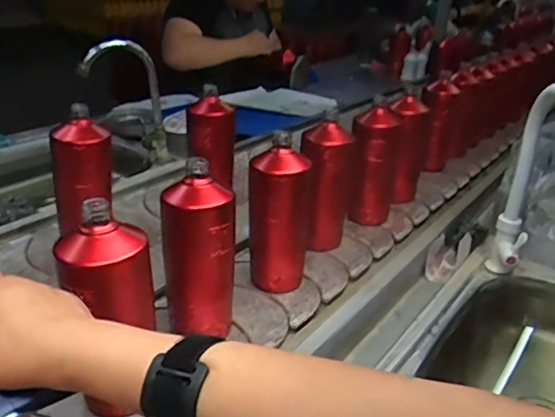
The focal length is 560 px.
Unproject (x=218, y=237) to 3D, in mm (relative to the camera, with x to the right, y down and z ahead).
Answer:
(-64, 32, 609)

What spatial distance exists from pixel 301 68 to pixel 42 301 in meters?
1.43

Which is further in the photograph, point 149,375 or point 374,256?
point 374,256

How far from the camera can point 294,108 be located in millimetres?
1802

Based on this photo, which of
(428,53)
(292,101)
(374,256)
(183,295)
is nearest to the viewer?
(183,295)

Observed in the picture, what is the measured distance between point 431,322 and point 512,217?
242 mm

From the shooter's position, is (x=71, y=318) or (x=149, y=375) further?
(x=71, y=318)

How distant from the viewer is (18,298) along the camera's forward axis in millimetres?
383

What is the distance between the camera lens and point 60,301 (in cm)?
39.6

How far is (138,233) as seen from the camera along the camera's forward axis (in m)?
0.52

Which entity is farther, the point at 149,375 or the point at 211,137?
the point at 211,137

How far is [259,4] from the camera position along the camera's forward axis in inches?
71.66

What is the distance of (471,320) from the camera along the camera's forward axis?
0.84 meters

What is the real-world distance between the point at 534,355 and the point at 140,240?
60.9cm

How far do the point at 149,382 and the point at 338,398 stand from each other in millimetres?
110

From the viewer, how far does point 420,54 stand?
2.03 metres

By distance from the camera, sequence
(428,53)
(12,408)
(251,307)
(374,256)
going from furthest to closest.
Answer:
(428,53), (374,256), (251,307), (12,408)

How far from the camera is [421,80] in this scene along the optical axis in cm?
200.2

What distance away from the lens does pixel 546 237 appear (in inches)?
37.73

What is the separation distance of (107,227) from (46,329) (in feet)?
0.50

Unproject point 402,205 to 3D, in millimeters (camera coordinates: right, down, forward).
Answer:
(235, -6, 1057)

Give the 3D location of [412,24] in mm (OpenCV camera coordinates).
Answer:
(518, -703, 2147)

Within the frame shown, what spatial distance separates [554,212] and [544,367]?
1.035ft
